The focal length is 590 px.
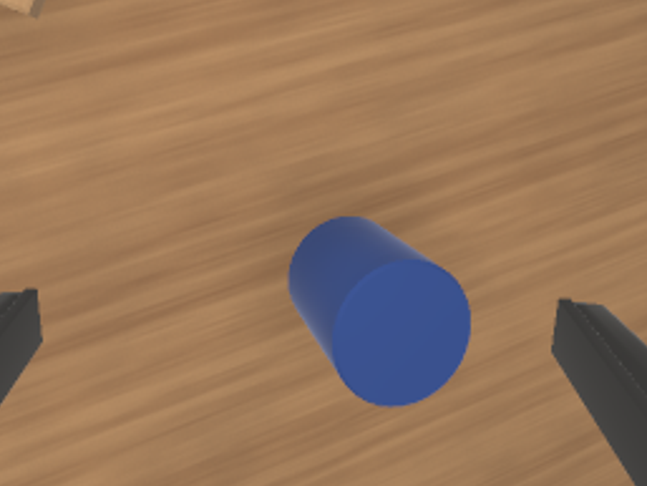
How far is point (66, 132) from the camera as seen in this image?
0.179 meters

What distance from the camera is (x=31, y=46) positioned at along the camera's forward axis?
0.550ft

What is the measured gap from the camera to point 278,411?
0.232 m

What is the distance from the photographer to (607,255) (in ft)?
0.853

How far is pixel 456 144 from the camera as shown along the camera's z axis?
223mm

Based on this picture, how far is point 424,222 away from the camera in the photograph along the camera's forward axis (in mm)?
229

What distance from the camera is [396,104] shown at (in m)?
0.211

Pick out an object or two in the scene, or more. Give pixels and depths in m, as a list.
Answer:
- cylinder [378, 310]: 0.174 m

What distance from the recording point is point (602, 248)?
0.847 feet
